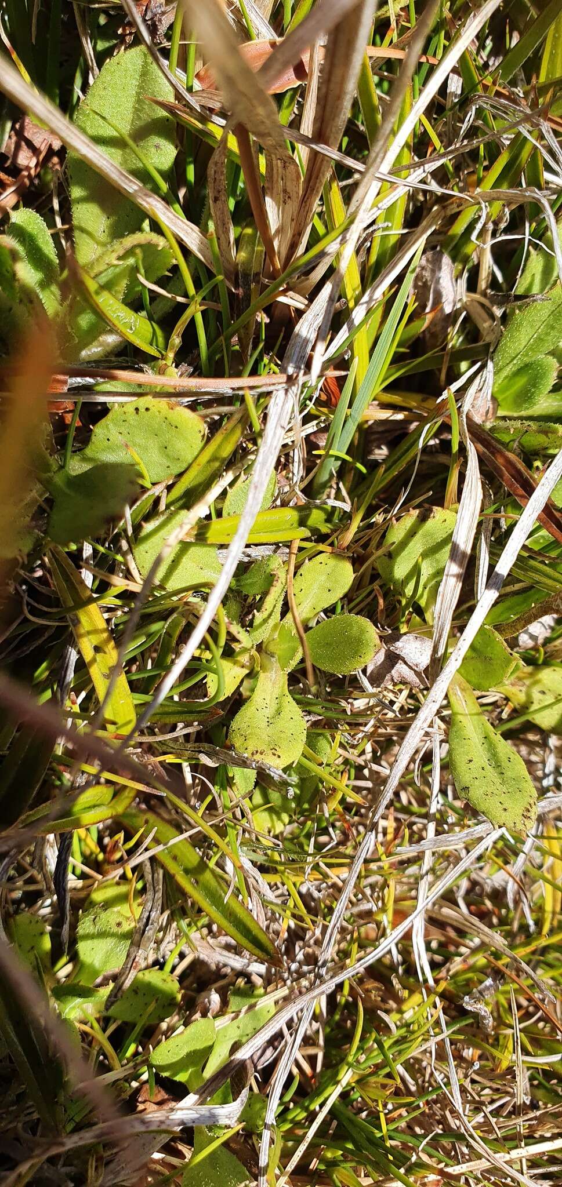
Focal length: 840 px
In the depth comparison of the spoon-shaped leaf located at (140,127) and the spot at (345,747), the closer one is the spoon-shaped leaf located at (140,127).
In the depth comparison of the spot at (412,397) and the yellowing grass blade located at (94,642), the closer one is the yellowing grass blade located at (94,642).
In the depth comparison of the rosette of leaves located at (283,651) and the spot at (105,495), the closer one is the spot at (105,495).
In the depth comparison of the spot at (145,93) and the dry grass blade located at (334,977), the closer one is the spot at (145,93).
